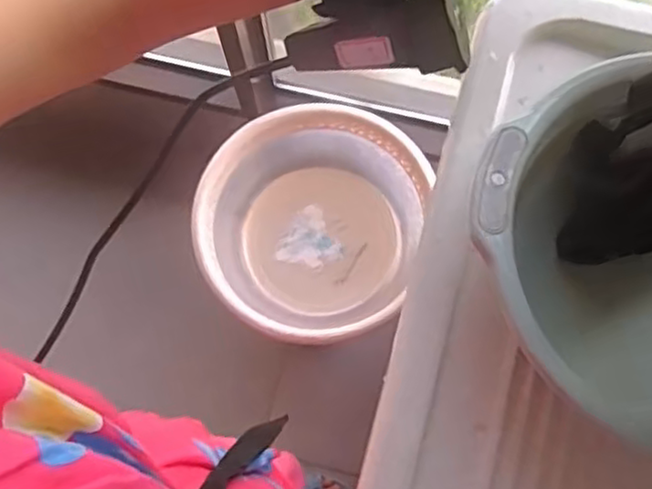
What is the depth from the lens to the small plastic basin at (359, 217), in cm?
109.8
